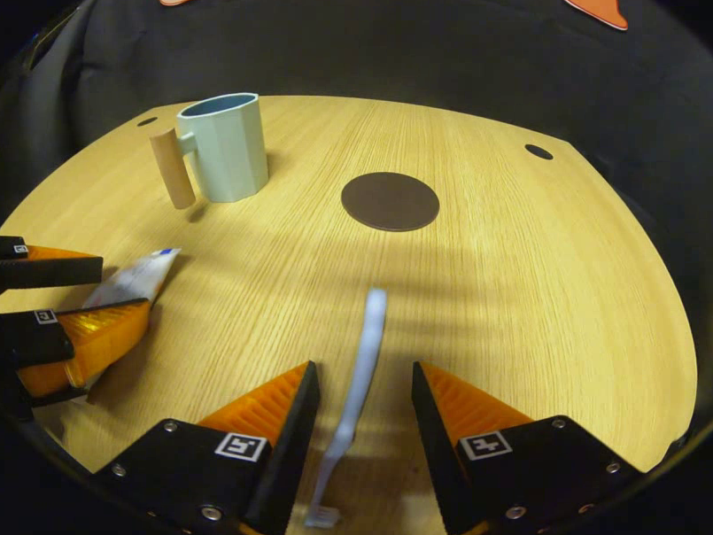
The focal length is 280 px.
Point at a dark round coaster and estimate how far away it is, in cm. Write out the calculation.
Position in the image: (388, 198)
Edges: (342, 201), (438, 201)
Size in the image = 438 − 342 = 96 px
Real size ≈ 9.3 cm
Distance = focal length × real size / size in the image = 280 × 9.3 / 96 = 27.1 cm
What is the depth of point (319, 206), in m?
0.248
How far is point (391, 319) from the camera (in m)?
0.174
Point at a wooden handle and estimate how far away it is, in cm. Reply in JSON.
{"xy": [164, 141], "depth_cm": 15.3}
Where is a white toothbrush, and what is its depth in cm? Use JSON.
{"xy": [372, 334], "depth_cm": 15.8}
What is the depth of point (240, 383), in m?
0.135
